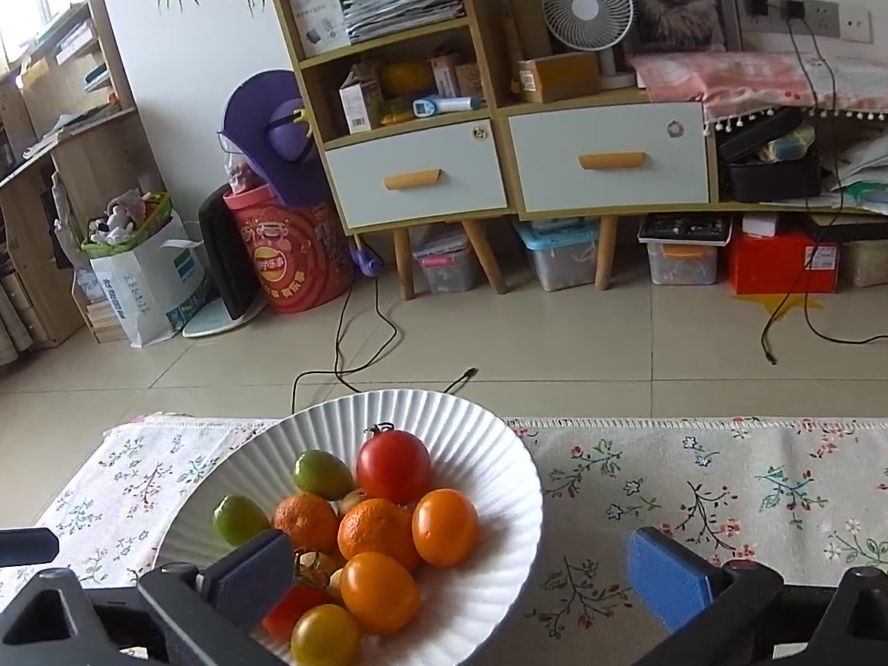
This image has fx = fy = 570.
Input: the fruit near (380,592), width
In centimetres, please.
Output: Measured across, the fruit near (380,592) comes to 3.6 cm.
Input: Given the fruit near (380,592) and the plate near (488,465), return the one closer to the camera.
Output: Between the fruit near (380,592) and the plate near (488,465), the one more in the foreground is the fruit.
